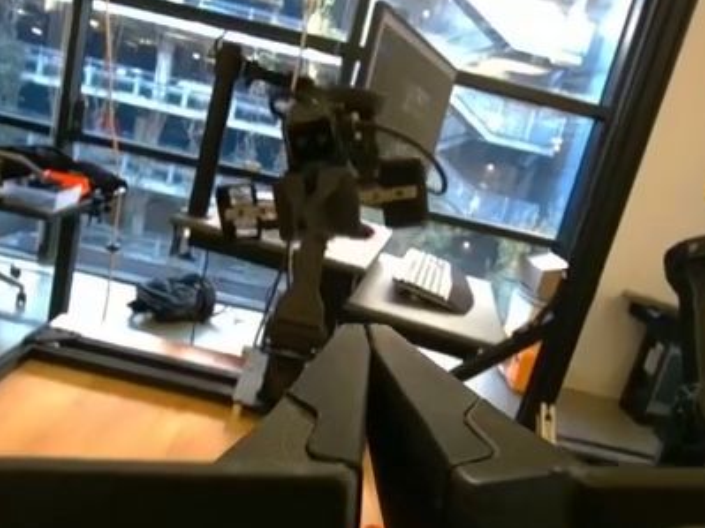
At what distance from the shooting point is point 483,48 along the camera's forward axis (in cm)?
366.1

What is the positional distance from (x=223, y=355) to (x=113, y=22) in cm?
325.8

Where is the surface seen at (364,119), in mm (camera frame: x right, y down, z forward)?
(11, -144, 565)

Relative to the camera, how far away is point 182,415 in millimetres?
774

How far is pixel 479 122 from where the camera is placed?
3742mm

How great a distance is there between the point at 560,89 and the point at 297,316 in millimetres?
3451

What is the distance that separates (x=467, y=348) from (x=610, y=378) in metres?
2.802

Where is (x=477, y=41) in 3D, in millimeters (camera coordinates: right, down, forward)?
(787, -1415, 3649)

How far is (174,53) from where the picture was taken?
11.489 ft

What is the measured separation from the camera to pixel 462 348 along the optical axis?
1216 mm

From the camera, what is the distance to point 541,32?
366.2 cm

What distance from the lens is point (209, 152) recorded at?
4.371 feet

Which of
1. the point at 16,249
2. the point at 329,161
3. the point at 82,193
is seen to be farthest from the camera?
the point at 16,249

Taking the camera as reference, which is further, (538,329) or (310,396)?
(538,329)

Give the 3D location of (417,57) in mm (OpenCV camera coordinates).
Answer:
(140, -454, 1256)

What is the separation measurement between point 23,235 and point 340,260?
2.941 meters

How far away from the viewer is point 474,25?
3.628m

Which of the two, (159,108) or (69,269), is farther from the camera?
(159,108)

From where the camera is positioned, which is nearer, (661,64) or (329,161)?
(329,161)

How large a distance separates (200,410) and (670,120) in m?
3.005

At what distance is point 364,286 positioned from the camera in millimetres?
1370

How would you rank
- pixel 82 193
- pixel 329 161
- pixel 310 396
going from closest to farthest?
pixel 310 396, pixel 329 161, pixel 82 193

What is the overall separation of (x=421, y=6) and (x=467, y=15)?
0.296 m
